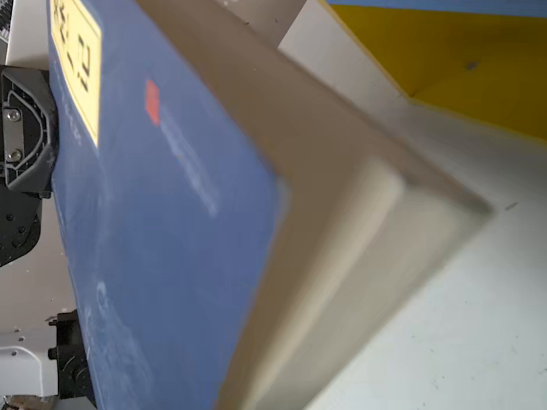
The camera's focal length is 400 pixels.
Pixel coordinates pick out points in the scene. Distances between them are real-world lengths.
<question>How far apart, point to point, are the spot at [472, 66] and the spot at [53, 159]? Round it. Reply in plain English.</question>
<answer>About 33 cm apart.</answer>
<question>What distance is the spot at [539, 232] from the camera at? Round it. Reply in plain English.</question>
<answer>30 cm.</answer>
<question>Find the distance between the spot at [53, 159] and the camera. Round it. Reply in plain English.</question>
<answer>The depth is 20 cm.</answer>
